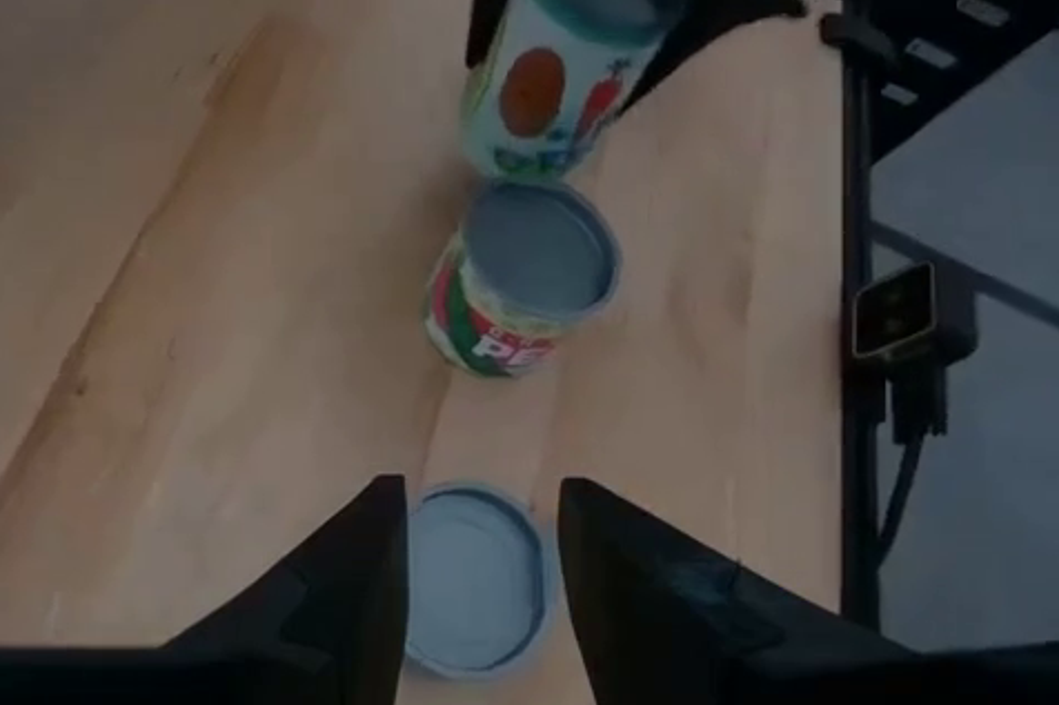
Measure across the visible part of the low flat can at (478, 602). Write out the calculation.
Actual size ≈ 6.3 cm
Edges: (476, 677), (482, 486)
Size in pixels = √((482 - 476)² + (677 - 486)²) = 191 px
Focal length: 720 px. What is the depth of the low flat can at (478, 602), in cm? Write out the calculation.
Distance = focal length · actual size / size in pixels = 720 · 6.3 / 191 = 23.7 cm
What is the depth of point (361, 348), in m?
0.297
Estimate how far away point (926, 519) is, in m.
1.308
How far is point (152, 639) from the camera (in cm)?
23.6
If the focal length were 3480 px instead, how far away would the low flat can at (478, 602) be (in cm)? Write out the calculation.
Distance = focal length · actual size / size in pixels = 3480 · 6.3 / 191 = 114.8 cm
